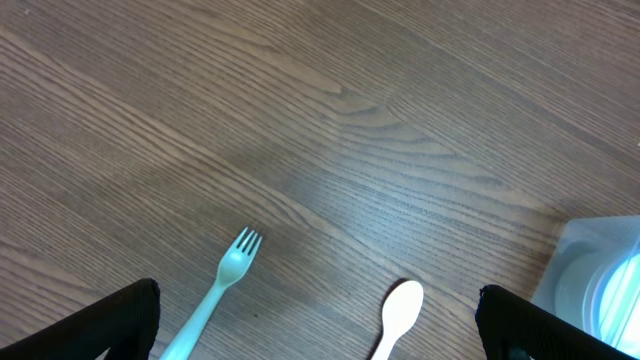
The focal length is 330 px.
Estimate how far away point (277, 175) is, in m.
0.314
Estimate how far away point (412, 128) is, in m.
0.326
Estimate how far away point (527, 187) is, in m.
0.327
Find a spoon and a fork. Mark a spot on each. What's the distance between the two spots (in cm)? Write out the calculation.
Spoon: pixel (403, 303), depth ~ 30.5 cm
Fork: pixel (238, 256), depth ~ 29.8 cm
Difference in the image plane ~ 16.0 cm
Depth difference = 30.5 - 29.8 = 0.7 cm
Total distance = sqrt(difference in the image plane**2 + depth difference**2) = sqrt(16.0**2 + 0.7**2) = 16.0 cm
